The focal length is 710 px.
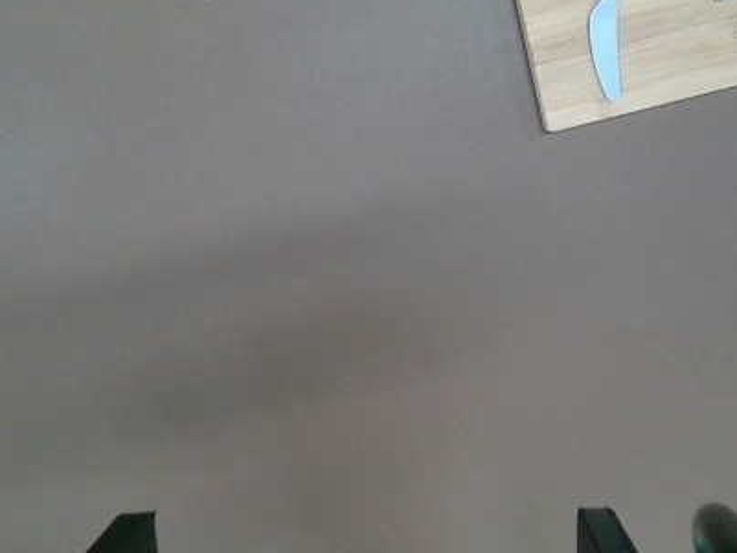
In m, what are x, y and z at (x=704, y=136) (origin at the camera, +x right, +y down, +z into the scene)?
(0.282, -0.117, 0.576)

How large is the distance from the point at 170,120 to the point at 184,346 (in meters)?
0.197

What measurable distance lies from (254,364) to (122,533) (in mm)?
507

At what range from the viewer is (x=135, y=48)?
1.914 ft

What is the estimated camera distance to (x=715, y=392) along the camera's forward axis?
2.068ft

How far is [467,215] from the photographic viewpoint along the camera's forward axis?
0.603 meters

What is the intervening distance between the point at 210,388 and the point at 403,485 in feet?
0.655

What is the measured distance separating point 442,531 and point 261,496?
17.4 centimetres

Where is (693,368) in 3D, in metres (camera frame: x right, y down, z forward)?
(0.294, 0.083, 0.626)

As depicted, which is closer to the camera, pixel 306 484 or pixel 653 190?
pixel 653 190

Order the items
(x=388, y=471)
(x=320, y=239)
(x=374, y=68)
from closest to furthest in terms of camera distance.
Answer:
(x=374, y=68) → (x=320, y=239) → (x=388, y=471)

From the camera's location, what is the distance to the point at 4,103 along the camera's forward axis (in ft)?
1.967

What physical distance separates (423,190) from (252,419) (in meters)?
0.261

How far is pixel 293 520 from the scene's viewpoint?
68.2cm

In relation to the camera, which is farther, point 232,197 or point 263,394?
point 263,394

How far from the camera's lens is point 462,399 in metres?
0.644

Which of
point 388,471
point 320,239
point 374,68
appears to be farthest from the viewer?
point 388,471

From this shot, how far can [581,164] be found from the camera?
1.926ft

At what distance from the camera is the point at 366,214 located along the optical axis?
23.89 inches

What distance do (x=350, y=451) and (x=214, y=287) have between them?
0.637ft

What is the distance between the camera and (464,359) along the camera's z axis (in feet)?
2.081

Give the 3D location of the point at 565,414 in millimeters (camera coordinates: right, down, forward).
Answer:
(180, 126, 643)

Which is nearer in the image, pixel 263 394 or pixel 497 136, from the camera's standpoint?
pixel 497 136
